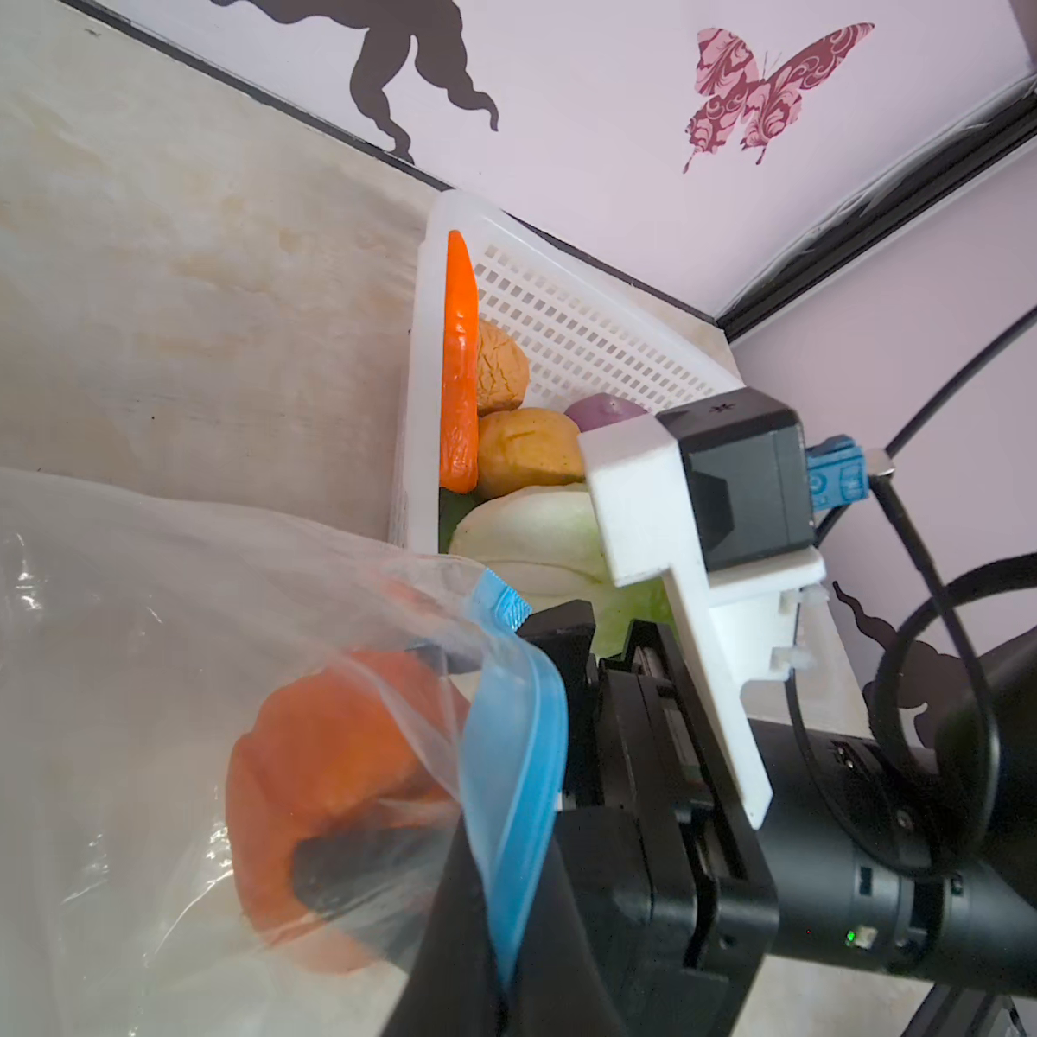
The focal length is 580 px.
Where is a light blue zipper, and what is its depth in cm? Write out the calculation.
Location: (519, 762)
Edge pixels: (459, 779), (561, 787)
Span in pixels = √((561 − 459)² + (787 − 779)²) = 102 px
Physical span ≈ 1.4 cm
Distance = focal length × physical span / span in pixels = 580 × 1.4 / 102 = 8.0 cm
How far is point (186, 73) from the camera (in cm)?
38.7
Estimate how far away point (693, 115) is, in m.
0.580
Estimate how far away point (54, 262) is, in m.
0.288
